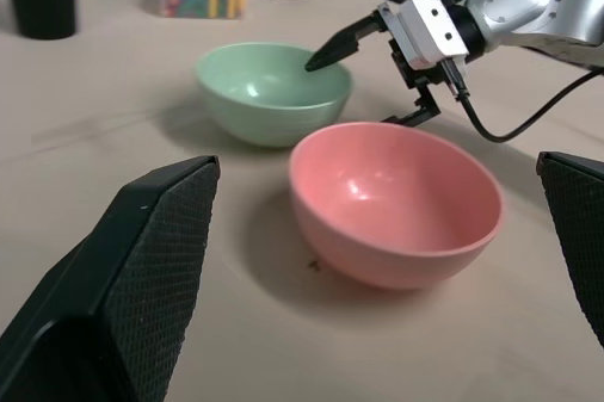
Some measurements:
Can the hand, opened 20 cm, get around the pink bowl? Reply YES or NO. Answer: YES
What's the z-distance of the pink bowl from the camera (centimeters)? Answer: 34.9
